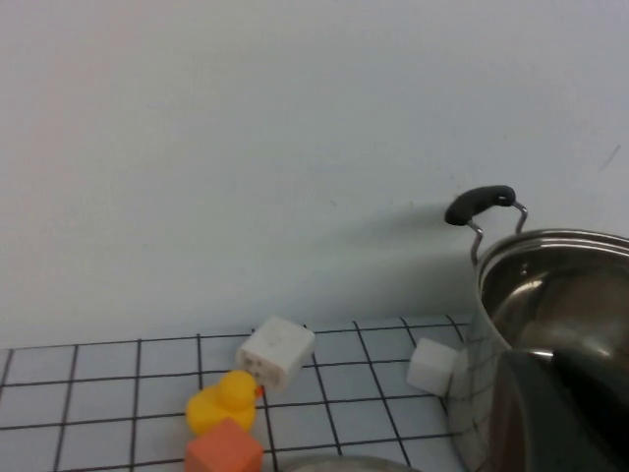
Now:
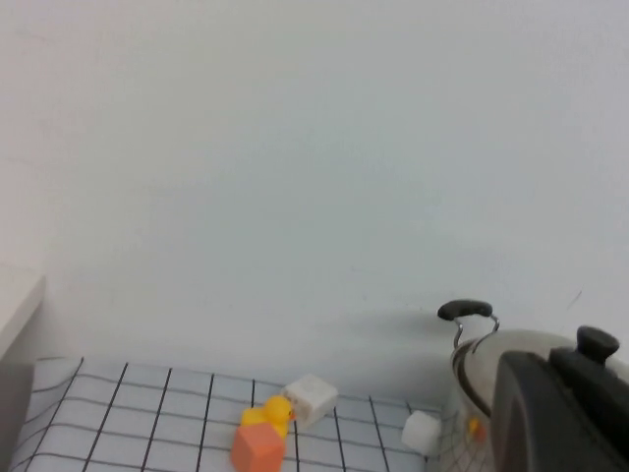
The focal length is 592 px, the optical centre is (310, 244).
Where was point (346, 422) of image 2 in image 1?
[330, 369]
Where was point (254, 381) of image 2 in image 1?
[198, 336]
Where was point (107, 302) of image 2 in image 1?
out of view
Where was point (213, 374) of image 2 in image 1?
[140, 340]
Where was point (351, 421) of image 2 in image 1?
[336, 366]
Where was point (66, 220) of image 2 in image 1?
out of view
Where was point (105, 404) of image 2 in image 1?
out of view
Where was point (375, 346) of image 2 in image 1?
[354, 262]
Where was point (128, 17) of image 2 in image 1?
out of view
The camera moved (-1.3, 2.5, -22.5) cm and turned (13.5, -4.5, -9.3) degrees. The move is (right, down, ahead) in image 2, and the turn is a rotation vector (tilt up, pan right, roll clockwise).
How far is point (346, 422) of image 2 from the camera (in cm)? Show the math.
Match in image 1: (330, 369)
Lens distortion: small
With the camera's turn undone = (330, 369) rotated by (-13.5, 4.5, 9.3) degrees = (346, 532)
Parallax in y = 532 − 422 = 110 px
Pixels from centre = 532 − 244 = 288 px
Depth = (focal length × move down − pixels from centre × move ahead) ÷ parallax = (592 × 2.5 − 288 × (-22.5)) ÷ 110 = (1480 − (-6480)) ÷ 110 = 7960 ÷ 110 = 72.4 cm
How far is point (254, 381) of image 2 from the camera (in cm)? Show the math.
Match in image 1: (198, 336)
Lens distortion: small
With the camera's turn undone = (198, 336) rotated by (-13.5, 4.5, 9.3) degrees = (214, 467)
Parallax in y = 467 − 381 = 86 px
Pixels from centre = 467 − 244 = 223 px
Depth = (focal length × move down − pixels from centre × move ahead) ÷ parallax = (592 × 2.5 − 223 × (-22.5)) ÷ 86 = (1480 − (-5017.5)) ÷ 86 = 6497.5 ÷ 86 = 75.6 cm
